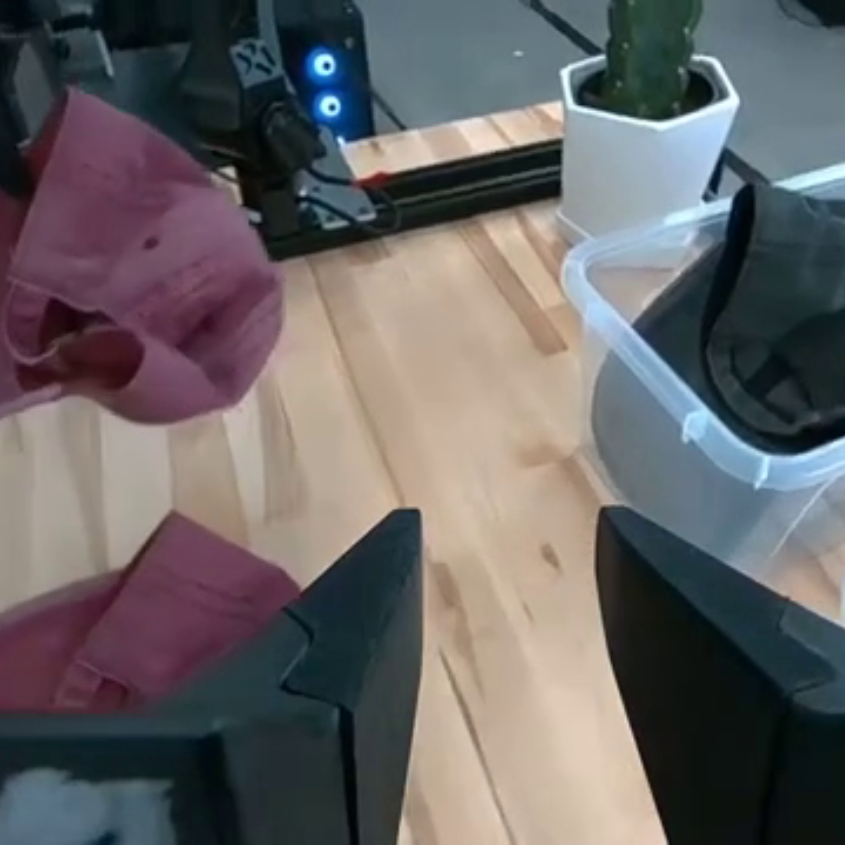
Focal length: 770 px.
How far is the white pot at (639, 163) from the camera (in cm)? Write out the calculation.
True size: about 12.1 cm
Edge pixels: (564, 149), (721, 149)
Size in the image = 721 - 564 = 157 px
Distance = focal length * true size / size in the image = 770 * 12.1 / 157 = 59.3 cm
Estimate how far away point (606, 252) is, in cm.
43.4
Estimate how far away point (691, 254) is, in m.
0.464
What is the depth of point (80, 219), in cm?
39.6
